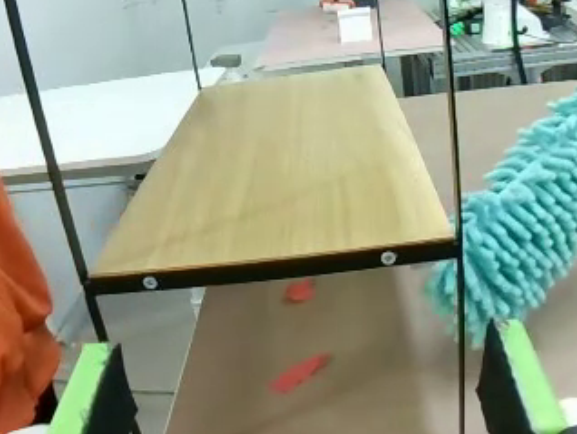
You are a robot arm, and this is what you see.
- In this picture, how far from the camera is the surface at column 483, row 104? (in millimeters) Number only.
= 1011
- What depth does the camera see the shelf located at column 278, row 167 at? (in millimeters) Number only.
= 452
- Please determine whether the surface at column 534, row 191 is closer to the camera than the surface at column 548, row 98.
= Yes
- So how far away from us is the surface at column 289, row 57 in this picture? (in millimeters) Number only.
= 1986
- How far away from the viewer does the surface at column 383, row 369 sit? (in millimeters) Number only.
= 492
